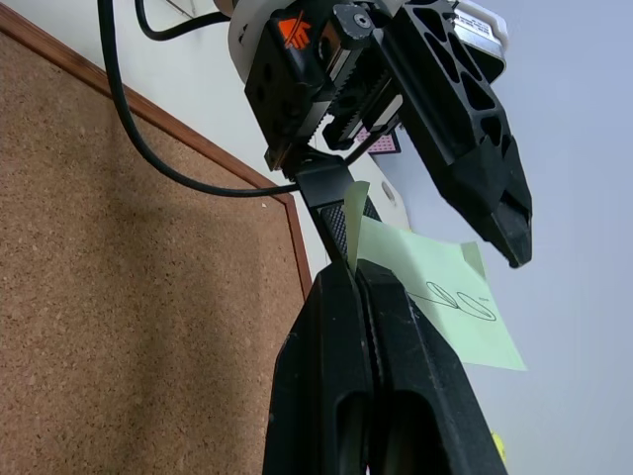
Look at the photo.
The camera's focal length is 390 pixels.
> What is the true 3D distance from the point at (x=94, y=199) to the point at (x=176, y=397)?
Straight line: 106 mm.
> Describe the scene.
Black gripper fingers at the bottom of the view pinch a pale green sticky note with a looping pen scribble on it. Another black robotic gripper with an orange hand symbol and a black cable is above it. A brown cork board with a wooden frame fills the left side, and a plain pale surface is on the right.
> Is the point at (x=418, y=22) nearer the camera than the point at (x=176, y=397) is?
yes
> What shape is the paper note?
It is roughly square, with parts of it bent or folded.
> Determine whether the green note at (x=445, y=302) or the point at (x=94, y=199) is closer to the camera.
The green note at (x=445, y=302), it seems.
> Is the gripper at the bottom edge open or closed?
Closed, pinching the note
